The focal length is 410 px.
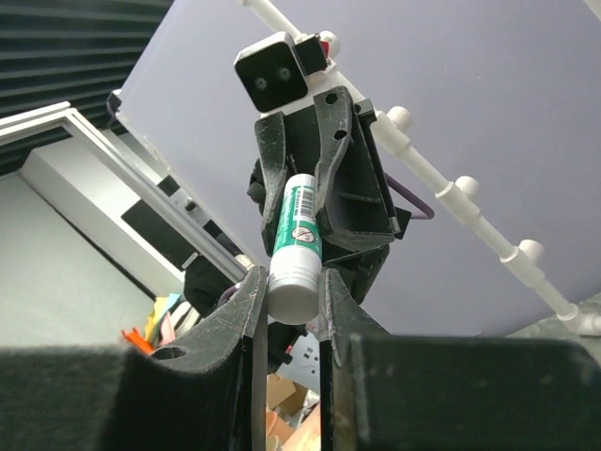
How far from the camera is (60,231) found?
375.5 cm

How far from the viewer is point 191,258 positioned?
1041 millimetres

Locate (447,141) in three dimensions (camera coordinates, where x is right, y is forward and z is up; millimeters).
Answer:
(241, 656, 137)

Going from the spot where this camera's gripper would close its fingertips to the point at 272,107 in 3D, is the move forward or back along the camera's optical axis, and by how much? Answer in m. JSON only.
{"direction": "forward", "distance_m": 0.138}

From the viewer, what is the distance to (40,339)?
319.5cm

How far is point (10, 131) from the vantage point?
74.0 centimetres

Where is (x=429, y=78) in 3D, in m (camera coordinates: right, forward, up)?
(0.202, 0.624, 0.229)

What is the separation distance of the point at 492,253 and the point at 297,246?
659mm

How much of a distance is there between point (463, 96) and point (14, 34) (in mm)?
3081

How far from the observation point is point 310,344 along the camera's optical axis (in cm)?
57.7

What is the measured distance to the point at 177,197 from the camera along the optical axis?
1057mm

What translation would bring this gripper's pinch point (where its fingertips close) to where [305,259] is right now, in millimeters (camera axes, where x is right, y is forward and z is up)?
(2, 0, 5)

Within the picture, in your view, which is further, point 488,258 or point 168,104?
point 168,104

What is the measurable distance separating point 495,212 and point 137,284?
12.544 feet

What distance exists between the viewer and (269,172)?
23.4 centimetres

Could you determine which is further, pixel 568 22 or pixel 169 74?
pixel 169 74

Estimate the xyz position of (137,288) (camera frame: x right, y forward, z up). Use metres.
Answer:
(-1.549, 3.941, -0.604)

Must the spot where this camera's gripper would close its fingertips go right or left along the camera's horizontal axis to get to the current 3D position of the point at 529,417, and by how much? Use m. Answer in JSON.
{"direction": "right", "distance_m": 0.017}

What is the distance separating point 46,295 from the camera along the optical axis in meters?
3.399

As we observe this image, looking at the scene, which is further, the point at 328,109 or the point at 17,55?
the point at 17,55

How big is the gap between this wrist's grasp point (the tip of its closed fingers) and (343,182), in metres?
0.096

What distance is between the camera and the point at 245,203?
90.1 centimetres

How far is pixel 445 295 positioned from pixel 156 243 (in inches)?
27.86

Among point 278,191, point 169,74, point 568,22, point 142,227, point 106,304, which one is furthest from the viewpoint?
point 106,304

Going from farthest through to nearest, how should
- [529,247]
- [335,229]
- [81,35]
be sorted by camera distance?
[81,35] → [529,247] → [335,229]

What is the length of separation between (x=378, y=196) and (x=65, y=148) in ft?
14.013

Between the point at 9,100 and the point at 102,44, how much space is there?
0.801 metres
